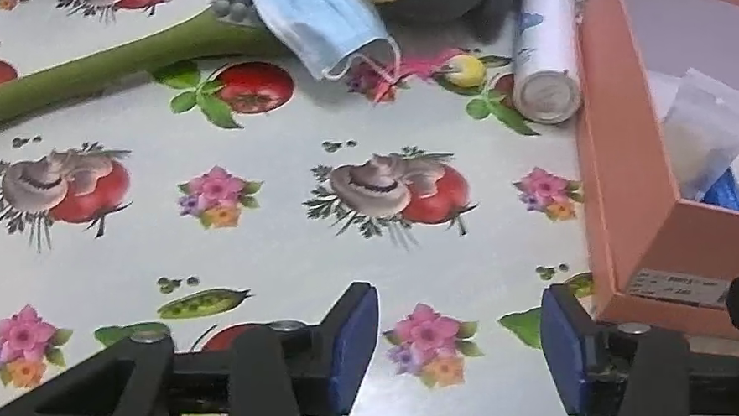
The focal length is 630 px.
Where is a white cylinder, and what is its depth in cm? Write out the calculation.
Location: (544, 46)
Opposite edges: (513, 48), (576, 46)
Size in the image = sqrt((576 - 513)^2 + (48 - 46)^2) = 63 px
Physical size ≈ 5.9 cm
Distance = focal length * physical size / size in the image = 630 * 5.9 / 63 = 59.0 cm
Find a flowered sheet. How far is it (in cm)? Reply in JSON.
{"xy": [295, 231], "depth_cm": 41.4}
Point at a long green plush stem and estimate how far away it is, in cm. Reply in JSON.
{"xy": [44, 96], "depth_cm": 42.1}
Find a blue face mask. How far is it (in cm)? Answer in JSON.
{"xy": [312, 4], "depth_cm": 50.8}
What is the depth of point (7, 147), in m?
0.39
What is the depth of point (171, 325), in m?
0.34
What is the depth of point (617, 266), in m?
0.40
